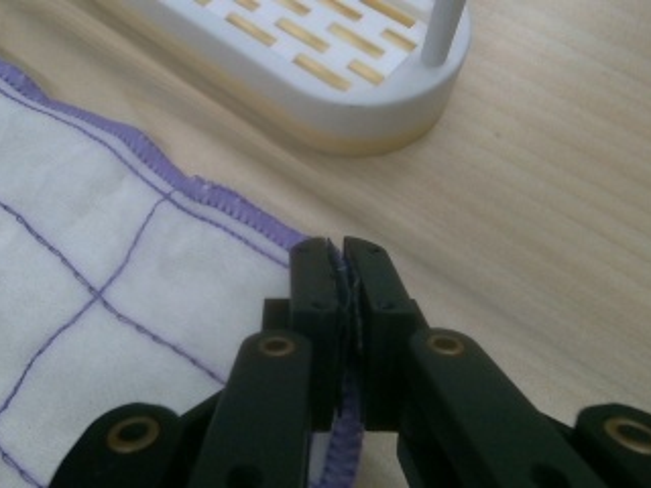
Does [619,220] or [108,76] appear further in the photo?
[108,76]

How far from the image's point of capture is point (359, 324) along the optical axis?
83 millimetres

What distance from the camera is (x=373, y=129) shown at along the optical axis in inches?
5.37

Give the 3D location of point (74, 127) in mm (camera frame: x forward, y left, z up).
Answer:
(151, 90, 42)

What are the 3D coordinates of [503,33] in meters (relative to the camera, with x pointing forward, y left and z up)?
(0.171, -0.067, 0.079)

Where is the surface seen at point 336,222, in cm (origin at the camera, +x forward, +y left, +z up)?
(14.1, -0.3, 0.7)

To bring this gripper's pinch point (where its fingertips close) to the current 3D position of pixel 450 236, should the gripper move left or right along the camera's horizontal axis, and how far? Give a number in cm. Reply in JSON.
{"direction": "right", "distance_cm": 3.8}

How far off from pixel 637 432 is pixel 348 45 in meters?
0.135

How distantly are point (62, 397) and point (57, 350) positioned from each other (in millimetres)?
14

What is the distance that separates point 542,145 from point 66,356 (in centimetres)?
16.4

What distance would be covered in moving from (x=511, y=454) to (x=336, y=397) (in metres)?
0.036

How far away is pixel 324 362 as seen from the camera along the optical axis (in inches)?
3.06

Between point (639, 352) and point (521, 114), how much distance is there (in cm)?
8.2

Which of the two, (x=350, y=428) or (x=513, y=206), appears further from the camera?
(x=513, y=206)

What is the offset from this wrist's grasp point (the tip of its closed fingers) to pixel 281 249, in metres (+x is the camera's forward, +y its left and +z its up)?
(0.009, 0.012, 0.005)

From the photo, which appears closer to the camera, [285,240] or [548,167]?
[285,240]

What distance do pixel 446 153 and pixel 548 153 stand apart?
33mm

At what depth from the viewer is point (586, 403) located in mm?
122

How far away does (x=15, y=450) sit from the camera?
113mm

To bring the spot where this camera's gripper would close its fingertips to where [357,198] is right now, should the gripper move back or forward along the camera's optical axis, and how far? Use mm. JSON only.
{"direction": "forward", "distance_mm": 32}

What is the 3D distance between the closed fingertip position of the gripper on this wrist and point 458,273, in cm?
4.5

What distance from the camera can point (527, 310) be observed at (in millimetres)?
131

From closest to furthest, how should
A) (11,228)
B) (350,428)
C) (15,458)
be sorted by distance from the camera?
(350,428) → (15,458) → (11,228)

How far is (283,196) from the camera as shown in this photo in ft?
0.474

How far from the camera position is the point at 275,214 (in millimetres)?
141

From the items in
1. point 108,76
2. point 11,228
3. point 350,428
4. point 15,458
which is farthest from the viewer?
point 108,76

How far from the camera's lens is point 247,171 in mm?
148
